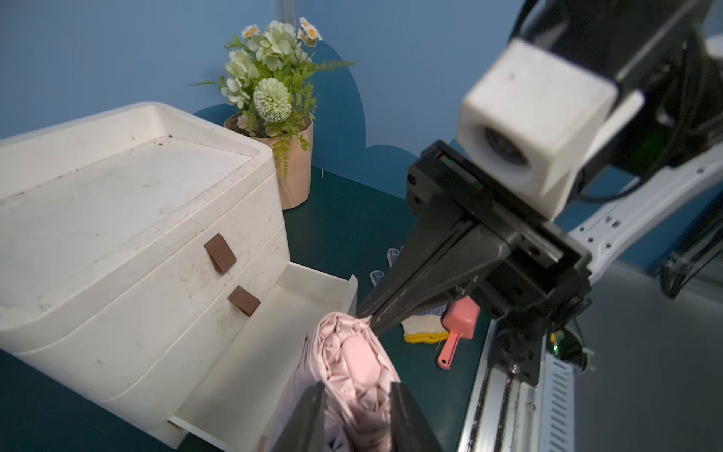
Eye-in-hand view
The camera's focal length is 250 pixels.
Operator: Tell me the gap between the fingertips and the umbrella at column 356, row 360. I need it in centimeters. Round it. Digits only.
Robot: 1
